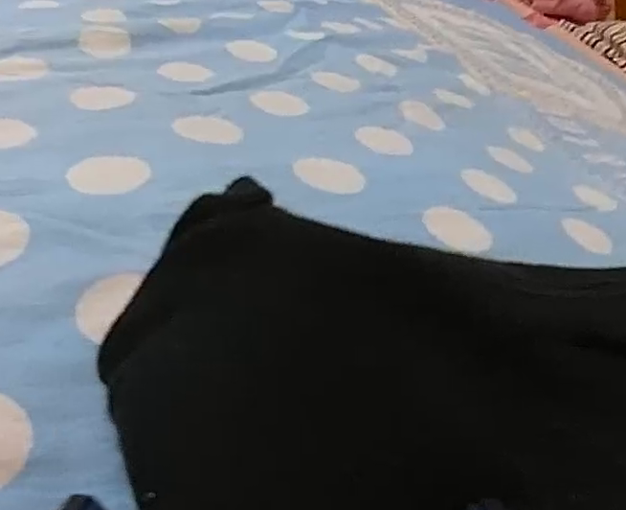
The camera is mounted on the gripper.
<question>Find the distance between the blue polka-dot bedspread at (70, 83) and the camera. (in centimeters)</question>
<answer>~26 centimeters.</answer>
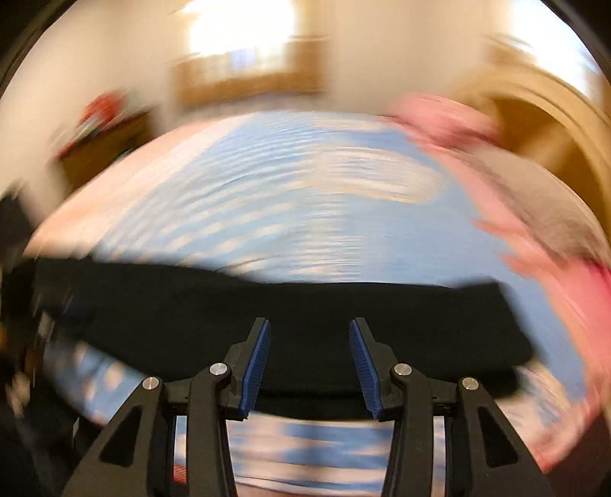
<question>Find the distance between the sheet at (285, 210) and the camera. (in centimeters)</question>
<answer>~38 centimeters.</answer>
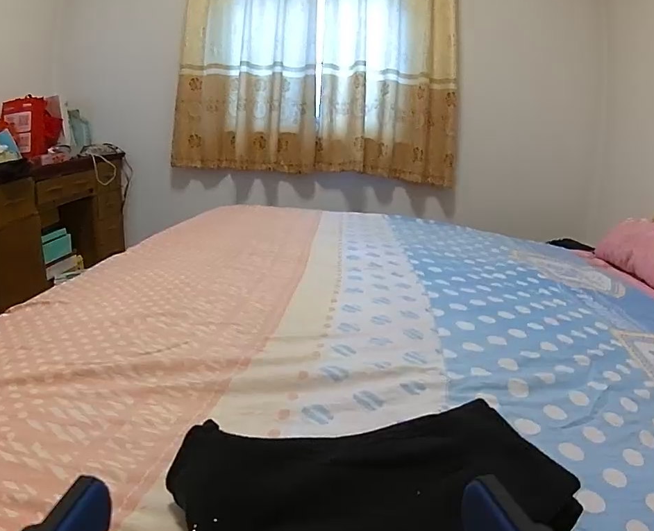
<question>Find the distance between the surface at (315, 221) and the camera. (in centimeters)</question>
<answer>~135 centimeters.</answer>
